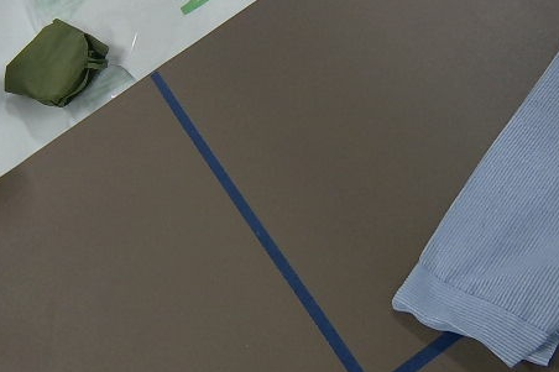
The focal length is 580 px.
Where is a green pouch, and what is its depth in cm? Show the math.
Position in the image: (59, 61)
Opposite edges: (27, 95), (87, 34)
Size in the image = √((87 - 27)² + (95 - 34)²) = 86 px
Real size ≈ 10.8 cm
Distance from the camera = focal length · real size / size in the image = 580 · 10.8 / 86 = 72.8 cm
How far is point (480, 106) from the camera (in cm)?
49.5
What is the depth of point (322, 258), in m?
0.470
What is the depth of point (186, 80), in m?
0.587
